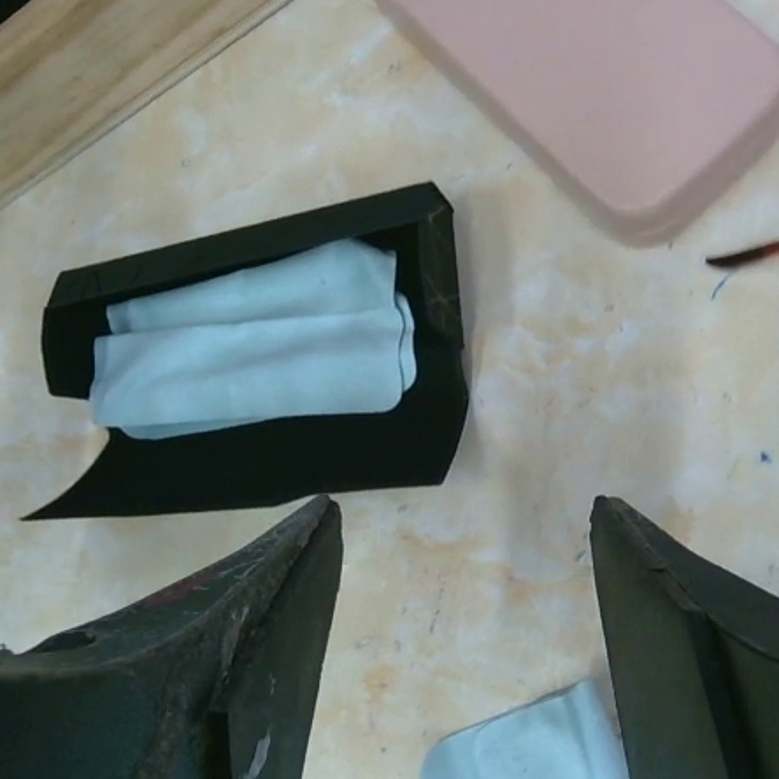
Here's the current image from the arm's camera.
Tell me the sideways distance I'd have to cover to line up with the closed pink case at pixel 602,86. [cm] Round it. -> Just about 4 centimetres to the right.
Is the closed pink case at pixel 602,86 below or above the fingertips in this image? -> The closed pink case at pixel 602,86 appears above the fingertips in the image.
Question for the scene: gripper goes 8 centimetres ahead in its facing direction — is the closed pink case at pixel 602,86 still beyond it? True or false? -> True
